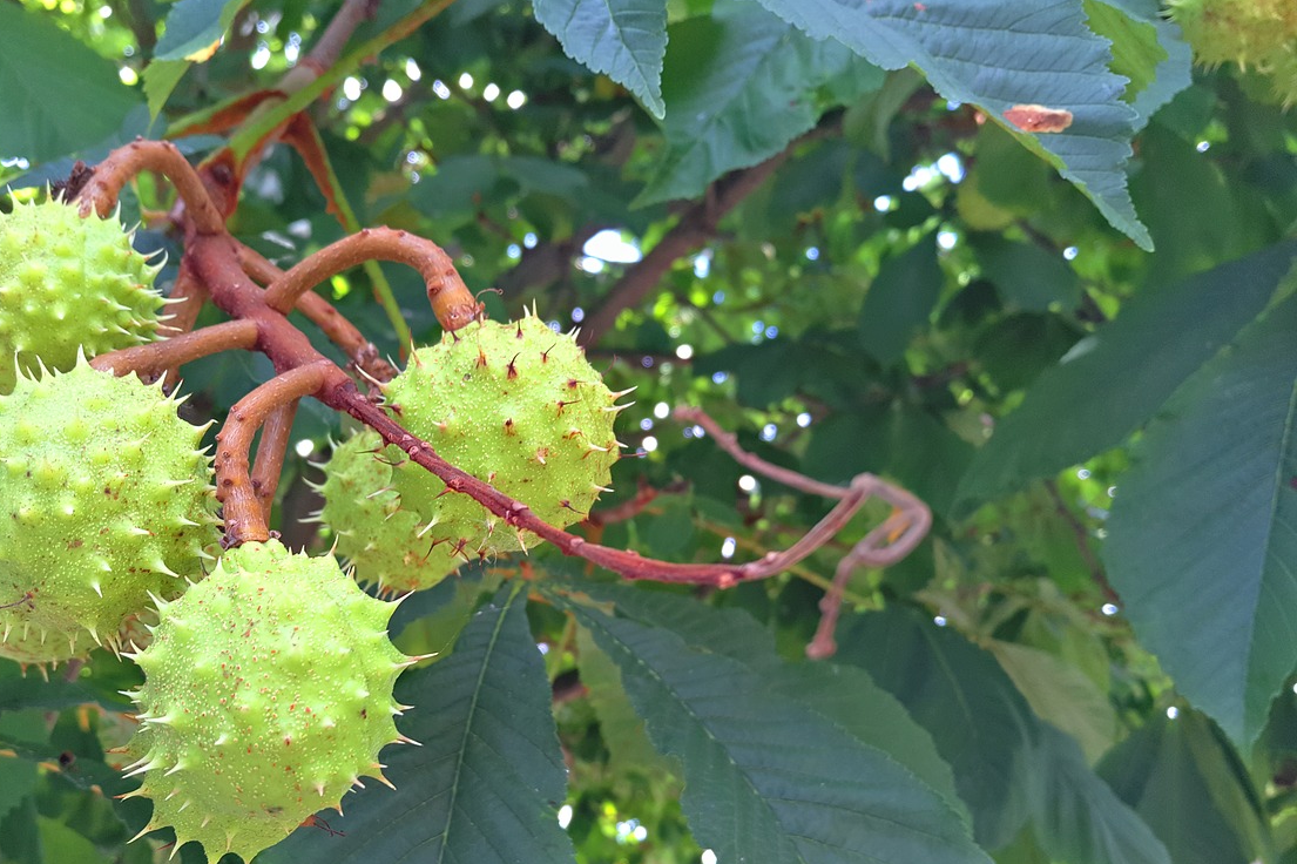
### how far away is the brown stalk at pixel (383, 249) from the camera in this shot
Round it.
25 cm

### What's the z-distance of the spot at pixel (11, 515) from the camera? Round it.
21 cm

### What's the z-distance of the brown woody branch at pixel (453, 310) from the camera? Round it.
24 cm

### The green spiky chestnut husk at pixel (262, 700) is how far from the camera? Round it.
21 cm

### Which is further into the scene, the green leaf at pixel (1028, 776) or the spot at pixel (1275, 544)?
The green leaf at pixel (1028, 776)

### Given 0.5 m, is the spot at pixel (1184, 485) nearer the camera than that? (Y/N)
Y

